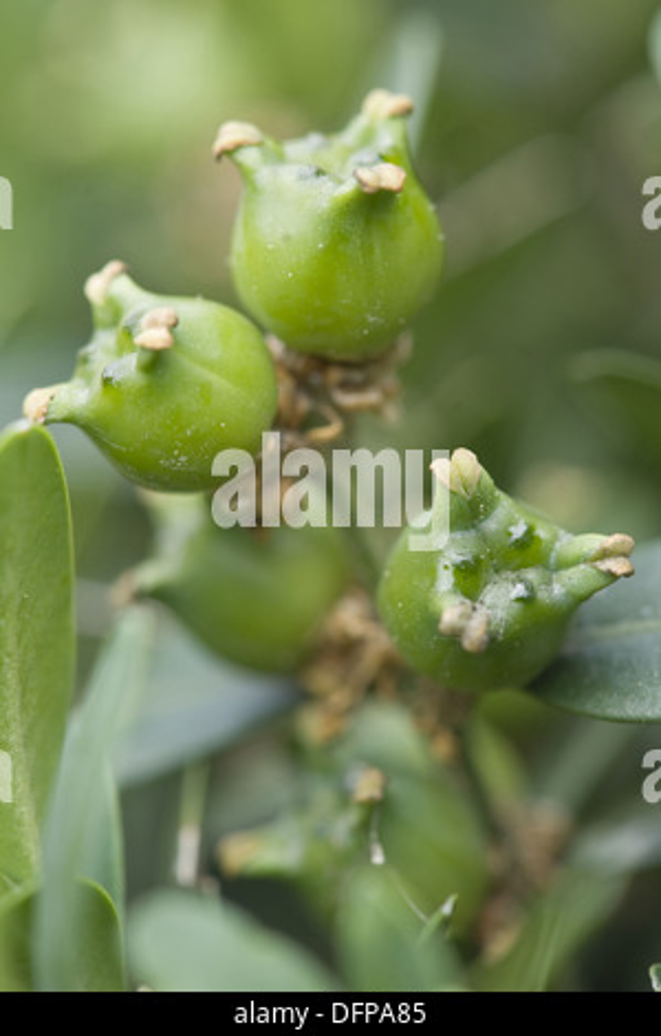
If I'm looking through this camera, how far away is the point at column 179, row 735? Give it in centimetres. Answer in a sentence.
I'd estimate 10 cm.
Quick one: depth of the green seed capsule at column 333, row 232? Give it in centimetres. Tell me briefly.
Close to 7 cm.
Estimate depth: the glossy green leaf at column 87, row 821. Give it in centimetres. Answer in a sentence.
It's 7 cm away.
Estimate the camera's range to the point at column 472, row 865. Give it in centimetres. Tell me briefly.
9 cm.
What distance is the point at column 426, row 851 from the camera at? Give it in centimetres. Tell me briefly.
About 9 cm.
